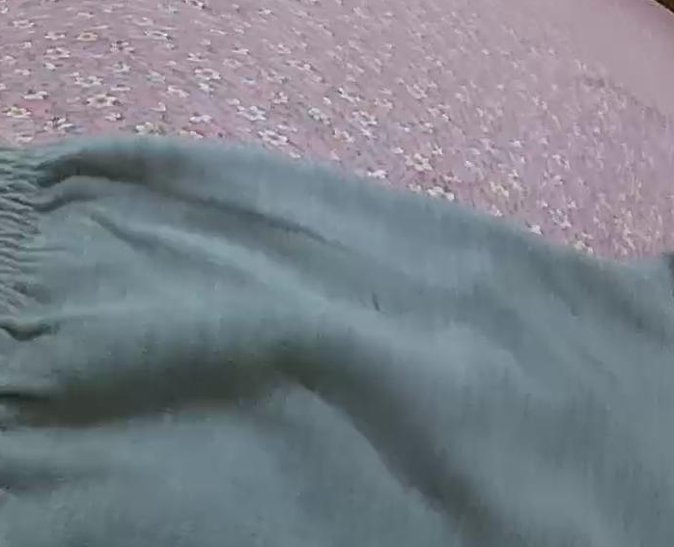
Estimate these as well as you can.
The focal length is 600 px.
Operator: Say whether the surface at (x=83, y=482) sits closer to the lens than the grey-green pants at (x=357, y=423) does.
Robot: Yes
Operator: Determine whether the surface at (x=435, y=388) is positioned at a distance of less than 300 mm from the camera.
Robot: Yes
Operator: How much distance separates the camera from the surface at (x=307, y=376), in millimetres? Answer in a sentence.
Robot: The z-distance from the camera to the surface at (x=307, y=376) is 144 mm.
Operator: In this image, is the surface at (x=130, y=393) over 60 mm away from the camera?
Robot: Yes
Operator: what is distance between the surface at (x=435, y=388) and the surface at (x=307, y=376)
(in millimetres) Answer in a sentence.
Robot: The real-world distance between the surface at (x=435, y=388) and the surface at (x=307, y=376) is approximately 33 mm.
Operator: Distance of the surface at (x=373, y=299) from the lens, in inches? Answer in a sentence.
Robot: The depth of the surface at (x=373, y=299) is 6.5 in.
